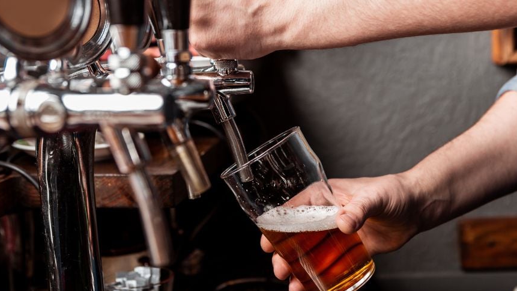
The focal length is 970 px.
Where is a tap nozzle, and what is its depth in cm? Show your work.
Location: (187, 158)
Edges: (172, 123), (202, 193)
Span in the image = sqrt((202 - 172)^2 + (193 - 123)^2) = 76 px
True span ≈ 6.2 cm
Depth = focal length * true span / span in the image = 970 * 6.2 / 76 = 79.1 cm
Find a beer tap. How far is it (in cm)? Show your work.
Location: (224, 106)
Edges: (223, 59), (244, 181)
Span in the image = sqrt((244 - 223)^2 + (181 - 59)^2) = 124 px
True span ≈ 12.5 cm
Depth = focal length * true span / span in the image = 970 * 12.5 / 124 = 97.8 cm
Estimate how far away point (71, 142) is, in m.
1.001
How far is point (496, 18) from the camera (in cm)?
108.8
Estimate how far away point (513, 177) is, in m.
1.444
